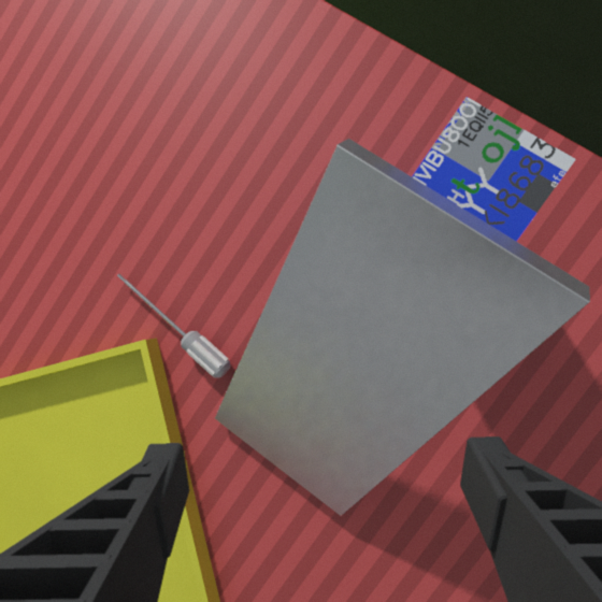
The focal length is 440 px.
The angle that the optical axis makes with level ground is 80 degrees.
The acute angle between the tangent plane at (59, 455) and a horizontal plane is 0 degrees.
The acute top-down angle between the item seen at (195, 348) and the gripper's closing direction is 41 degrees.
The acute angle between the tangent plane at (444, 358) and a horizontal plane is 36 degrees.
